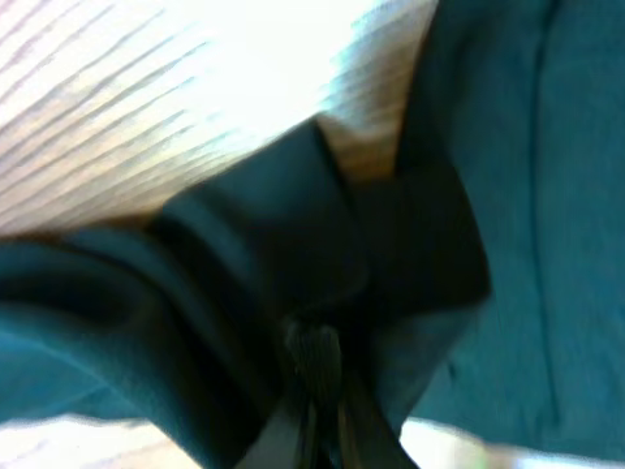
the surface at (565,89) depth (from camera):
6.3 inches.
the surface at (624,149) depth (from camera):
6.6 inches.
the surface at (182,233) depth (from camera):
8.6 inches.
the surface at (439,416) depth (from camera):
10.6 inches.
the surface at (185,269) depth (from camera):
8.8 inches.
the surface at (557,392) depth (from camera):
9.6 inches.
